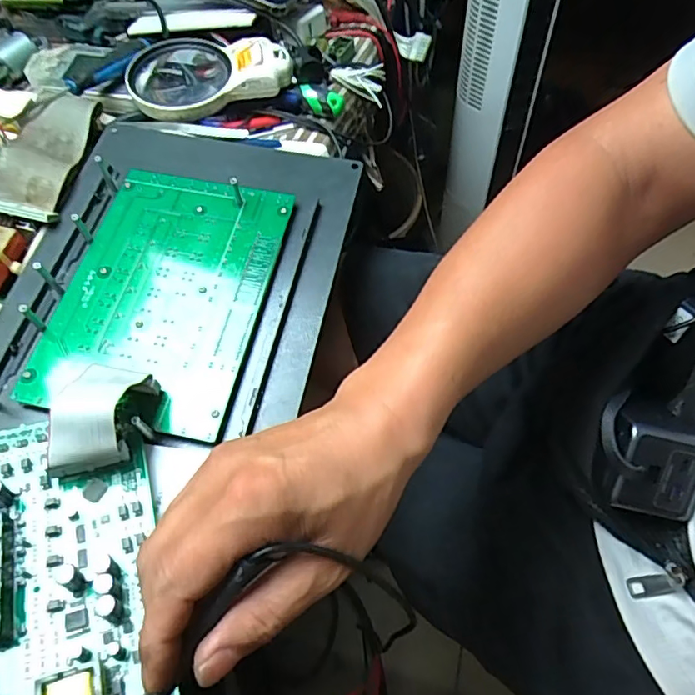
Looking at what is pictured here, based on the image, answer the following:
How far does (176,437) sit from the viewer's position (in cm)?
33.8

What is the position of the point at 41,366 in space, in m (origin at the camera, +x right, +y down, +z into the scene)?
(-0.199, 0.012, 0.351)

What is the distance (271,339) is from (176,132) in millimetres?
217

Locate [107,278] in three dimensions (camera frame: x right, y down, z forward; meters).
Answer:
(-0.170, -0.049, 0.382)

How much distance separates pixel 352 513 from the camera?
0.229 metres

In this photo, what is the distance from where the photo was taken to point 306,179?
0.442m

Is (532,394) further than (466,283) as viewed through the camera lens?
Yes

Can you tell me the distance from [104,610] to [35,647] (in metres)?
0.037

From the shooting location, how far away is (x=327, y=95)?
509mm

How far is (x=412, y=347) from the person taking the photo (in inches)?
11.03

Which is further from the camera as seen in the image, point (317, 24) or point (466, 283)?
point (317, 24)

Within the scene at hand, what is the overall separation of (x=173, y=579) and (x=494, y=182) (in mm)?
875

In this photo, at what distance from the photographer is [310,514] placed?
217 mm

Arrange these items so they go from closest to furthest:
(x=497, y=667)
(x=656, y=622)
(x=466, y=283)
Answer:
(x=466, y=283) < (x=656, y=622) < (x=497, y=667)

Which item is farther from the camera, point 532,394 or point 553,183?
point 532,394

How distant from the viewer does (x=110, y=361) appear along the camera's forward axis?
0.353 metres

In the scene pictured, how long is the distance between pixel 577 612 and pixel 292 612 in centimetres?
24.0

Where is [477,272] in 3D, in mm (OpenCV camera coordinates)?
(72, -41, 296)

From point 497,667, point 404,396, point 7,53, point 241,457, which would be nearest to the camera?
point 241,457

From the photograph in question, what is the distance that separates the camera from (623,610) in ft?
1.142

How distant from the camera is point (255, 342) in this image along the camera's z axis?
371 mm

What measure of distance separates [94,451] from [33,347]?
0.115m

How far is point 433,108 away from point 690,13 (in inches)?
26.32
